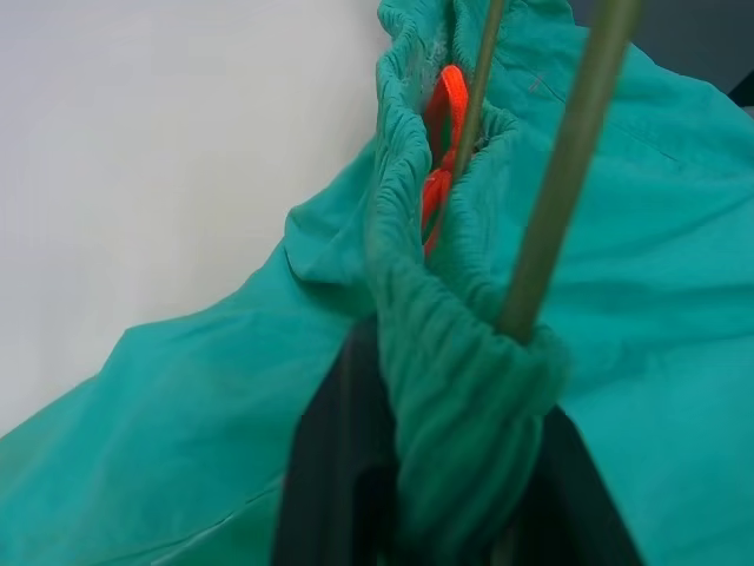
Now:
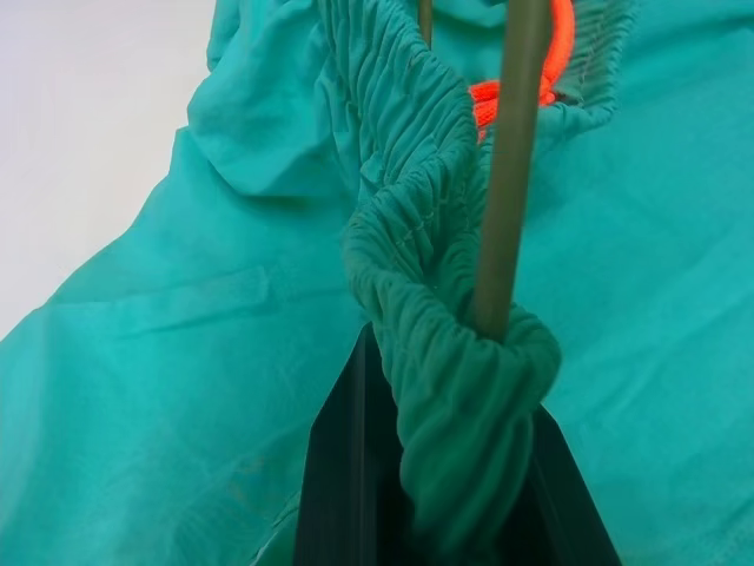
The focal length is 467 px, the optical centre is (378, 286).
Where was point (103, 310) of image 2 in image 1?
[165, 328]
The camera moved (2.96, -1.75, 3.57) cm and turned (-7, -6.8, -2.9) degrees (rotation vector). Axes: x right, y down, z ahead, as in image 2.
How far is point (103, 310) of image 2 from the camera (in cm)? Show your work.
Match in image 1: (165, 328)
Lens distortion: small
With the camera's turn undone = (165, 328) rotated by (7, 6.8, 2.9) degrees = (229, 261)
Parallax in x = 229 - 103 = 126 px
Pixels from centre = 229 - 378 = -149 px
Depth = (focal length · move right - pixels from centre · move ahead) / parallax = (467 · 2.96 - (-149) · 3.57) / 126 = (1382.32 - (-531.93)) / 126 = 1914.25 / 126 = 15.2 cm
